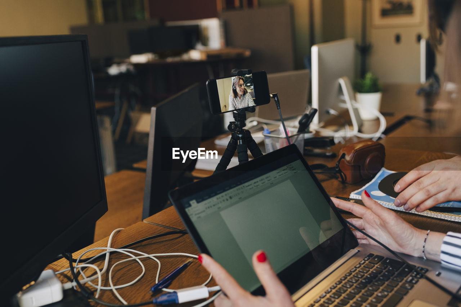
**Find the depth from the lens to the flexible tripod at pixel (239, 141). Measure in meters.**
Roughly 1.480m.

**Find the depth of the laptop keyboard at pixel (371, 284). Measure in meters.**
Roughly 1.190m.

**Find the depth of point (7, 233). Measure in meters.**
Roughly 1.056m.

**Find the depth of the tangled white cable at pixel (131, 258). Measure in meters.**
Roughly 1.339m.

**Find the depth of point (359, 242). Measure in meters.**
Roughly 1.360m.

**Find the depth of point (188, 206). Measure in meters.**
Roughly 1.152m.

